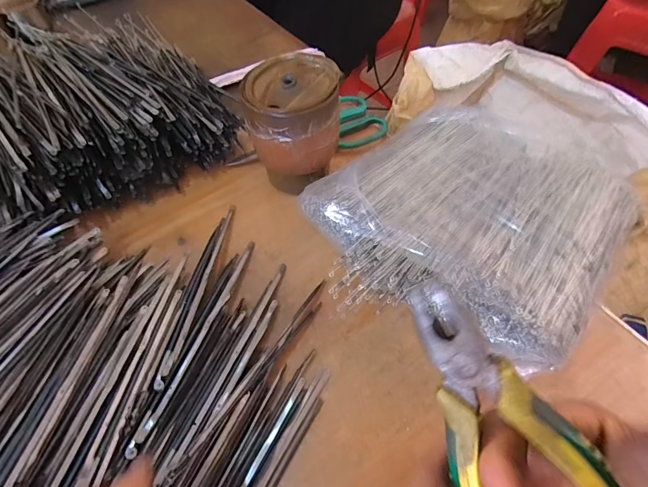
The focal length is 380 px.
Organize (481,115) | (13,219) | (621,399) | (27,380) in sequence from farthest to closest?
(481,115), (13,219), (621,399), (27,380)

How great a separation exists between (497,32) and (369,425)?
1533mm

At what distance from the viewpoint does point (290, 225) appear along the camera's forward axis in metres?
0.373

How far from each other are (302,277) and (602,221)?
0.789 feet

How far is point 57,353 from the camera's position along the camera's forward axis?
0.252m

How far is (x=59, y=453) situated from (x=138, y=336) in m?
0.080

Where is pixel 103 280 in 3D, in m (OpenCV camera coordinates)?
(-0.177, 0.029, 0.302)

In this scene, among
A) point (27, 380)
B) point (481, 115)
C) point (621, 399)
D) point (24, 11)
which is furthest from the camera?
point (24, 11)

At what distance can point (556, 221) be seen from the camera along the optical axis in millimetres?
278

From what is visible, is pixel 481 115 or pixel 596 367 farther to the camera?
pixel 481 115

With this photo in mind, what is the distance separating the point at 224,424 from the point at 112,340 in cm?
10.1

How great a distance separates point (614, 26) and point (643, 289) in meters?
1.030

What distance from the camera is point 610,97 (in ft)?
1.244

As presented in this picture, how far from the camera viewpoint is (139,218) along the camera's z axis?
1.254 ft

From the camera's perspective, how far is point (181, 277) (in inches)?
12.40

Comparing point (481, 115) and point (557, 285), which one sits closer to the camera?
point (557, 285)

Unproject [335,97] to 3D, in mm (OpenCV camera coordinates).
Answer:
(10, -126, 324)

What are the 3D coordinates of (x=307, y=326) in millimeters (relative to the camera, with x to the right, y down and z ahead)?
(-14, 68, 311)

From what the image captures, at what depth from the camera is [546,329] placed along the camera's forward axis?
23.3 centimetres

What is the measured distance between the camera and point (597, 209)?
0.939 ft

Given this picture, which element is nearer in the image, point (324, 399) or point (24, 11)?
point (324, 399)

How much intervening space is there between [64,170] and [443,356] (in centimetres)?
35.0

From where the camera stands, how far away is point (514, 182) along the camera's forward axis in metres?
0.311
